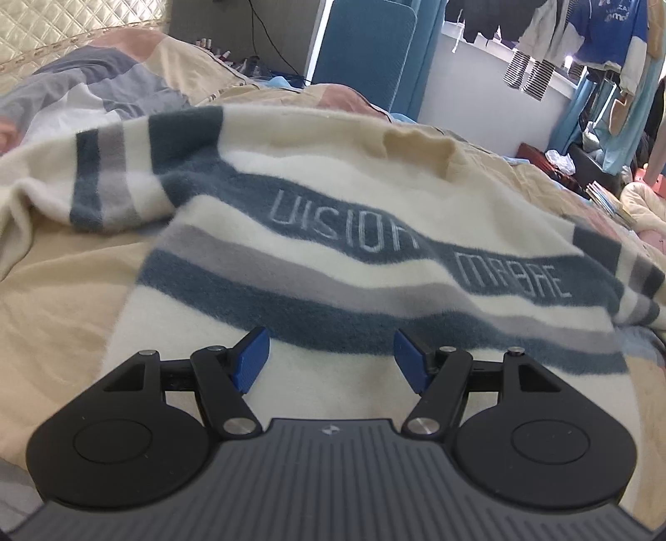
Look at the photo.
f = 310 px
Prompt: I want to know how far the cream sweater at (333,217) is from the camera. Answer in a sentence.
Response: The depth of the cream sweater at (333,217) is 28.4 cm.

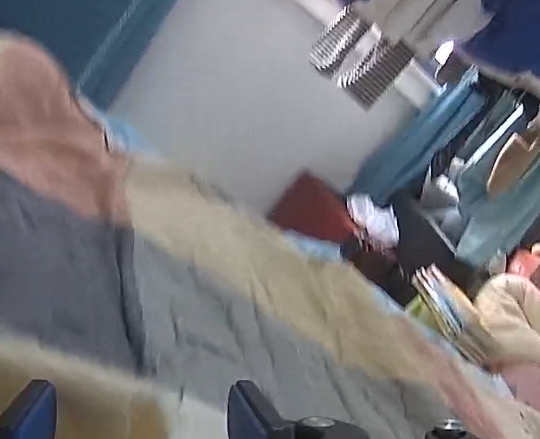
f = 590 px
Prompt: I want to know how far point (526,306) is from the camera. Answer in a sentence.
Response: The depth of point (526,306) is 194.5 cm.

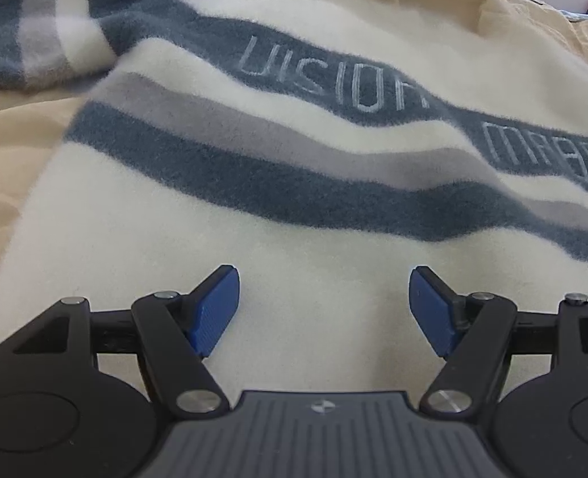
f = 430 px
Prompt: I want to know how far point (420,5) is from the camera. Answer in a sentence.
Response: The depth of point (420,5) is 38.8 cm.

